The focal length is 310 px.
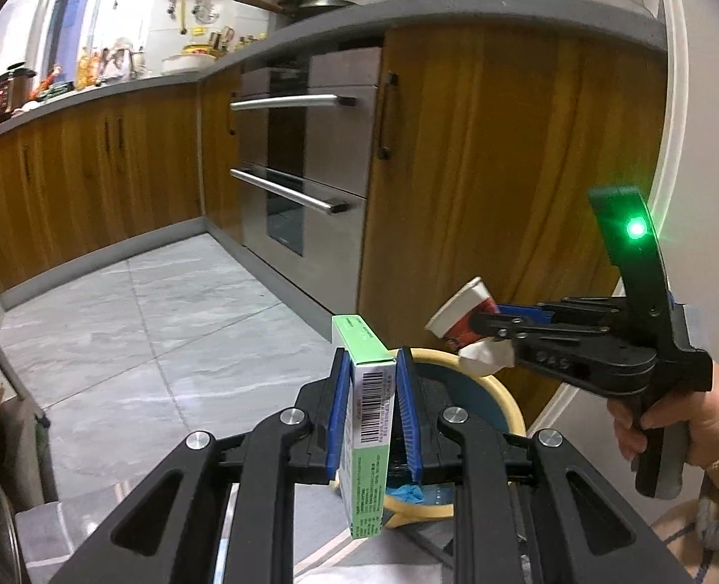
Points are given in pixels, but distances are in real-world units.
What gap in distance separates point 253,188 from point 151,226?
703mm

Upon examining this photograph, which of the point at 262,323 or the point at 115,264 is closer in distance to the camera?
the point at 262,323

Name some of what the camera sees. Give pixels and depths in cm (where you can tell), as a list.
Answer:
- floor [139,316]: 83.4 cm
- steel oven [300,156]: 64.6 cm
- yellow-rimmed bin [510,401]: 36.8 cm
- grey worktop [425,16]
- green-and-white box [367,424]: 12.1 cm

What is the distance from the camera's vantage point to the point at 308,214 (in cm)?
69.5

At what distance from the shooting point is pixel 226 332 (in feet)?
2.727

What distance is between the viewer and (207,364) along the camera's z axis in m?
0.721

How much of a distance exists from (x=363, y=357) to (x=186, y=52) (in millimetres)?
1793

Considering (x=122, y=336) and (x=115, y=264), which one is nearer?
(x=122, y=336)

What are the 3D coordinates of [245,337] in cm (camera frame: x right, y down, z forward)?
(-32.4, 13.0, 82.5)

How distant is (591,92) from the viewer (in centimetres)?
22.0

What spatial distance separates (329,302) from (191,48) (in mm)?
1532

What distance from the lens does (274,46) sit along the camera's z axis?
1.773 feet

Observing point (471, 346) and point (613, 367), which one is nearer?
point (613, 367)

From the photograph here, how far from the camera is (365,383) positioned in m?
0.120

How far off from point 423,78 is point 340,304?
515 mm

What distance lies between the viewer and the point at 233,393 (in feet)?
2.154

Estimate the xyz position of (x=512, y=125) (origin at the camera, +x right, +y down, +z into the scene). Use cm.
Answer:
(19.3, -21.0, 31.3)

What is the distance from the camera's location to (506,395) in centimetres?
37.7
